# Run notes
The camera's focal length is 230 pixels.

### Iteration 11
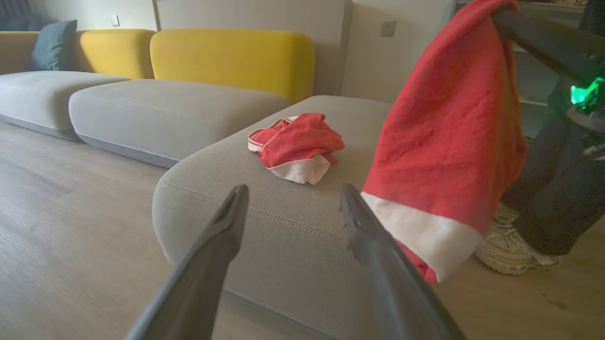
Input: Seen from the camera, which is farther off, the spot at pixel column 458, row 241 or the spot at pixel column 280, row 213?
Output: spot at pixel column 280, row 213
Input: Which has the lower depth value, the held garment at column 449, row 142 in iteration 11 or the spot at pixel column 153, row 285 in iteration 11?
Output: held garment at column 449, row 142 in iteration 11
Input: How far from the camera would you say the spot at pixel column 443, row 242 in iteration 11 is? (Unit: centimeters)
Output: 13.1

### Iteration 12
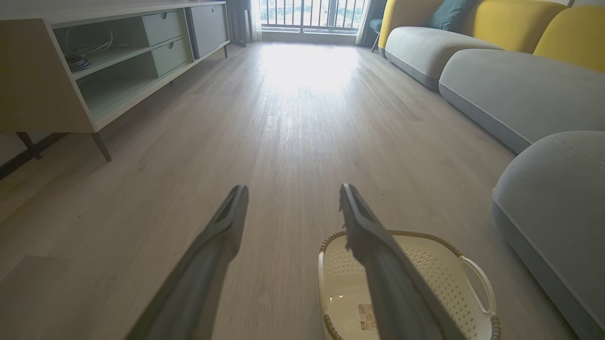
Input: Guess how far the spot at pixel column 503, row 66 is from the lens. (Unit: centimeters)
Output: 112.0
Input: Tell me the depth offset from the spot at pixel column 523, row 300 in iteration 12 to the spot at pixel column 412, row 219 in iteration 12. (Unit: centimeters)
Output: 20.7
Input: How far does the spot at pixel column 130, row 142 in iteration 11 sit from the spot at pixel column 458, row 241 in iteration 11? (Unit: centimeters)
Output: 135.1
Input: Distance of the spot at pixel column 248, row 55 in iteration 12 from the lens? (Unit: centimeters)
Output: 254.6
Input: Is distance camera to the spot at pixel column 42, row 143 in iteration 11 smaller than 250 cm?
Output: yes
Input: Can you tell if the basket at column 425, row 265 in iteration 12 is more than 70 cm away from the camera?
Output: no
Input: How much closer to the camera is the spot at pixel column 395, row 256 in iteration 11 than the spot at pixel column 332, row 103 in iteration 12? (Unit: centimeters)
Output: 144.2
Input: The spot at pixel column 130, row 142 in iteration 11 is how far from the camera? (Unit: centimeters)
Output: 111.0
